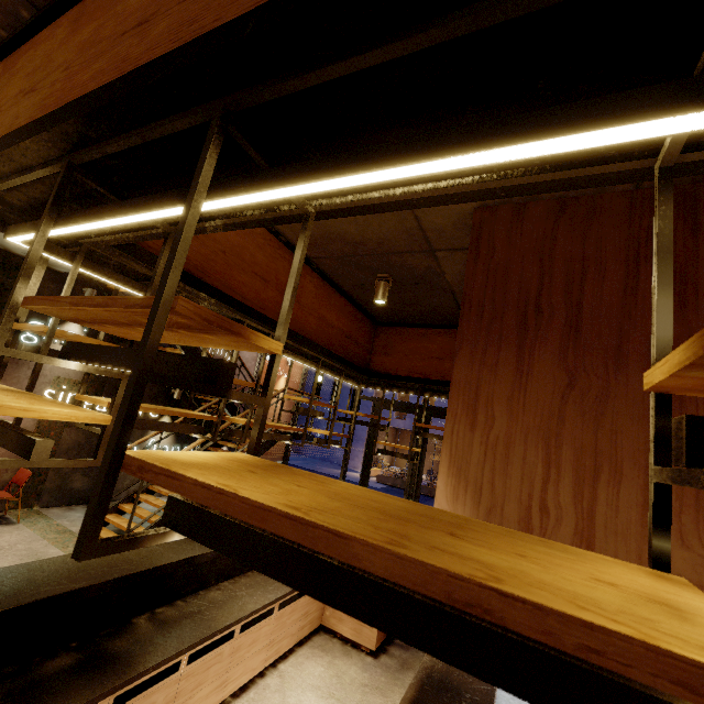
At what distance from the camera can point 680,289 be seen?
206cm

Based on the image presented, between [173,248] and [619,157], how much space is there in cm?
121

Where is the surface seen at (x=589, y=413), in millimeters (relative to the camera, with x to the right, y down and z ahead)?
(1413, 364, 2098)

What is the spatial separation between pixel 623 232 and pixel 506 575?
8.48ft

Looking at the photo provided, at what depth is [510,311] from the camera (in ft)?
8.04

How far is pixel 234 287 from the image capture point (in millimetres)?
3344

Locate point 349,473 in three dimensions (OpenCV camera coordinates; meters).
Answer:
(-0.19, 8.26, 23.91)

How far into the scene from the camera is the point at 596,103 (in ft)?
2.47

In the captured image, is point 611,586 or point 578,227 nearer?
point 611,586

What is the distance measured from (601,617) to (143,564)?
3.87 m

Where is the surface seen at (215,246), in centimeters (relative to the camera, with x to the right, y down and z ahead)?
(-121, -93, 311)

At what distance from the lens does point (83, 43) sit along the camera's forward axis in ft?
5.13

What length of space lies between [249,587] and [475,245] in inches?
167

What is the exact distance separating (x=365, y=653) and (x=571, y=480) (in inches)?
161

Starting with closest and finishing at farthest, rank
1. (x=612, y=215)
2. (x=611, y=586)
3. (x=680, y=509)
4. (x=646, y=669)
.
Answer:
(x=646, y=669), (x=611, y=586), (x=680, y=509), (x=612, y=215)

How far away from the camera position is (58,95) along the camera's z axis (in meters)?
1.52

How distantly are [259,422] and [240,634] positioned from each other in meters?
3.36

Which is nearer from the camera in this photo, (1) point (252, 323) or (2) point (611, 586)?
(2) point (611, 586)

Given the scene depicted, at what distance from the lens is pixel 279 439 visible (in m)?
4.54

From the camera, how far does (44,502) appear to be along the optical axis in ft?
23.3

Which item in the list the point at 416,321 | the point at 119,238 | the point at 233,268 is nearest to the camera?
the point at 119,238

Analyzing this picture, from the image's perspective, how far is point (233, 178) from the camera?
1257 millimetres

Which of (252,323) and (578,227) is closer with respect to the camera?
(578,227)
